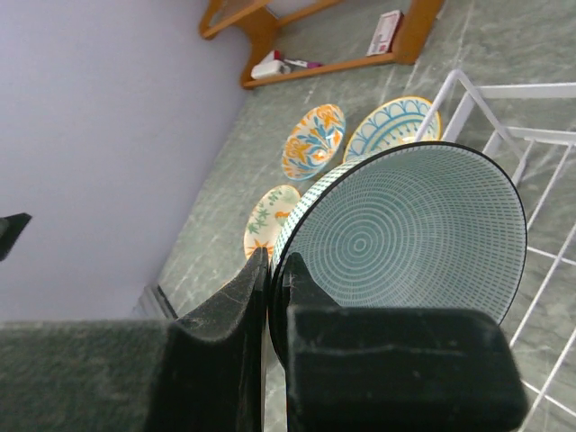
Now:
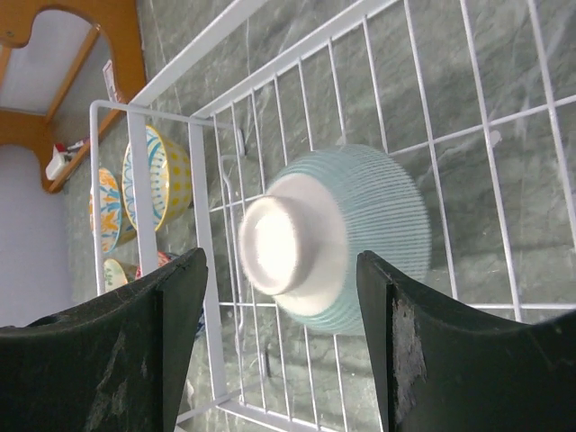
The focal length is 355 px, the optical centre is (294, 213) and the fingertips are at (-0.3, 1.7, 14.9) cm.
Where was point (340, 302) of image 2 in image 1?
out of view
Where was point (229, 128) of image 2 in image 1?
[517, 153]
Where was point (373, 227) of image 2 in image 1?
out of view
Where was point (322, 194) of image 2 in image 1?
out of view
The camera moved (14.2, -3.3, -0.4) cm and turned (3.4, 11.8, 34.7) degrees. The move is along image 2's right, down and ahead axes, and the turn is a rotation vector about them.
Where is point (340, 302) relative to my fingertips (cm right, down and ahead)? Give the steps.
Match in image 1: out of view, so can't triangulate
Depth ≈ 17.2 cm
Right of the camera = (x − centre x) × depth ÷ focal length = (340 − 294) × 17.2 ÷ 355 = 2.2 cm
Down from the camera = (y − centre y) × depth ÷ focal length = (302 − 213) × 17.2 ÷ 355 = 4.3 cm
Offset = (right, down, depth) − fingertips = (2.2, 4.3, 17.2) − (-0.3, 1.7, 14.9) = (2.5, 2.6, 2.3) cm
Between the fingers? no
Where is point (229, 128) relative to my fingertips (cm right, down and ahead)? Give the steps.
Match in image 1: (517, 153)
Lens distortion: small
Corrected for the turn = (517, 153) rotated by (-3.4, -11.8, -34.7) degrees = (369, 93)
Disparity in x = 369 − 229 = 140 px
Pixels from centre = 369 − 294 = 75 px
Depth = (focal length × move right − pixels from centre × move ahead) ÷ disparity = (355 × 14.2 − 75 × (-0.4)) ÷ 140 = (5041 − (-30)) ÷ 140 = 5071 ÷ 140 = 36.2 cm
Right of the camera = (x − centre x) × depth ÷ focal length = (229 − 294) × 36.2 ÷ 355 = -6.6 cm
Down from the camera = (y − centre y) × depth ÷ focal length = (128 − 213) × 36.2 ÷ 355 = -8.7 cm
Offset = (right, down, depth) − fingertips = (-6.6, -8.7, 36.2) − (-0.3, 1.7, 14.9) = (-6.3, -10.4, 21.3) cm
Between the fingers? no
